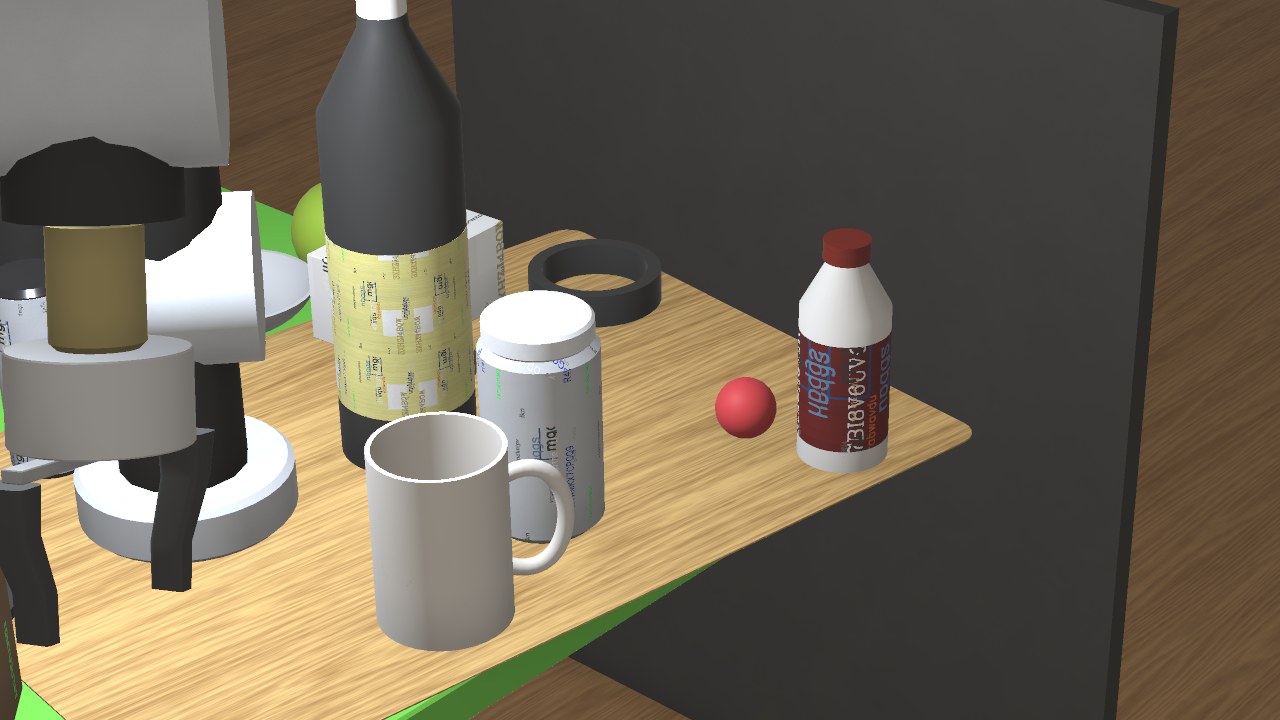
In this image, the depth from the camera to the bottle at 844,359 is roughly 5 ft.
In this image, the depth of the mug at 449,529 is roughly 5 ft.
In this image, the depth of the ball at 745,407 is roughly 5 ft.
